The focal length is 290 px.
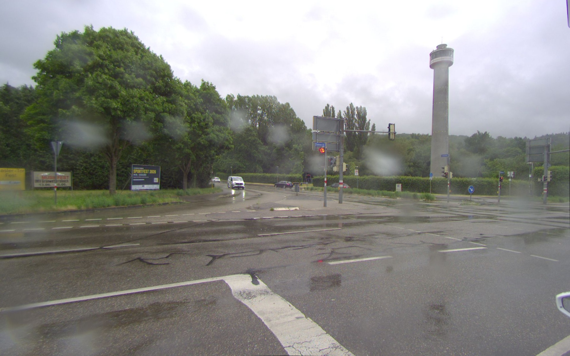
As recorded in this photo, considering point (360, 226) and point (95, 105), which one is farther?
point (95, 105)

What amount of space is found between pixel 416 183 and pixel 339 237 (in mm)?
34104

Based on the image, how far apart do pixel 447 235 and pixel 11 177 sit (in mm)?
23631

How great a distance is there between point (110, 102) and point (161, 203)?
6.48 m

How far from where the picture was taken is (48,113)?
2111cm

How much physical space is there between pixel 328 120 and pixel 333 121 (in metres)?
0.44

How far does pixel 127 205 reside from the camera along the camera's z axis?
15677 mm

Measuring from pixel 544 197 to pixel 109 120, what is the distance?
4347cm

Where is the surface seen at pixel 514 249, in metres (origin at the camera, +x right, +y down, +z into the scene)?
(5.22, 1.53, 6.71)

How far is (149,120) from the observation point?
64.0 ft

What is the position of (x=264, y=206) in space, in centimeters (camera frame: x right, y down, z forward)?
(-115, 128, 1498)

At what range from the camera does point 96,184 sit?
3785cm

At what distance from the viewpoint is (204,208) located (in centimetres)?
1440

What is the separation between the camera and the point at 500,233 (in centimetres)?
870

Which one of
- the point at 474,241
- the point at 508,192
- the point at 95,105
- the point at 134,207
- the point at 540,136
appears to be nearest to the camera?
the point at 474,241

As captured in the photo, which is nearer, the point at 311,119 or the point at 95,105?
the point at 95,105

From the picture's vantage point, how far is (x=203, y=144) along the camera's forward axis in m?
28.6

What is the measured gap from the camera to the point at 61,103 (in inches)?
709

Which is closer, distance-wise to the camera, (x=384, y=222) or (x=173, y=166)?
(x=384, y=222)

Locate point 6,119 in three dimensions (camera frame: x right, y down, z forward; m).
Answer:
(-34.37, -7.13, 35.78)

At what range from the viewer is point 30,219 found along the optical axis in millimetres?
12076

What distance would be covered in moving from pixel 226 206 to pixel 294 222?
5996 millimetres

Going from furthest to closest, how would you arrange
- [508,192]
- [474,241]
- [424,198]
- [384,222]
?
[508,192] > [424,198] > [384,222] > [474,241]
